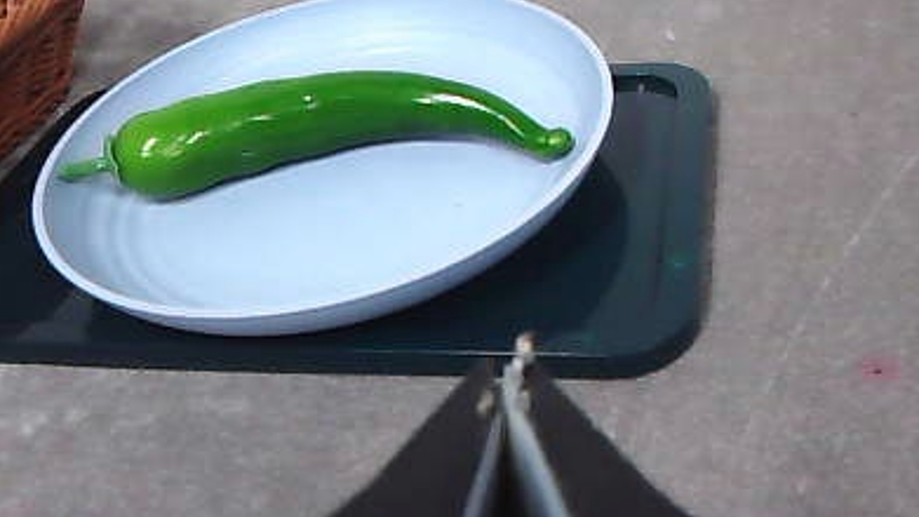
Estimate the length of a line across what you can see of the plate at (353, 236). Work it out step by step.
Physical size ≈ 18.6 cm
Edges: (47, 255), (607, 68)
Size in pixels = √((607 − 47)² + (255 − 68)²) = 590 px
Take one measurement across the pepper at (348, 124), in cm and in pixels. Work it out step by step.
Physical size ≈ 14.2 cm
Edges: (104, 150), (515, 108)
Size in pixels = √((515 − 104)² + (150 − 108)²) = 413 px
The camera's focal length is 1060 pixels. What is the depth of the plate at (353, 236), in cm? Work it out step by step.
Depth = focal length × physical size ÷ size in pixels = 1060 × 18.6 ÷ 590 = 33.4 cm
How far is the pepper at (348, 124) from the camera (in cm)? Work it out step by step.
Depth = focal length × physical size ÷ size in pixels = 1060 × 14.2 ÷ 413 = 36.4 cm
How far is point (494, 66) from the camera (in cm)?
40.0
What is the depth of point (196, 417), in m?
0.30
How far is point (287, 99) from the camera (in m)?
0.37
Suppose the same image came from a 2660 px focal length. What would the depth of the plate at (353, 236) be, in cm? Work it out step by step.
Depth = focal length × physical size ÷ size in pixels = 2660 × 18.6 ÷ 590 = 83.9 cm
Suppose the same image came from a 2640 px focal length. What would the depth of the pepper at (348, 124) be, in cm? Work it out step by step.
Depth = focal length × physical size ÷ size in pixels = 2640 × 14.2 ÷ 413 = 90.8 cm
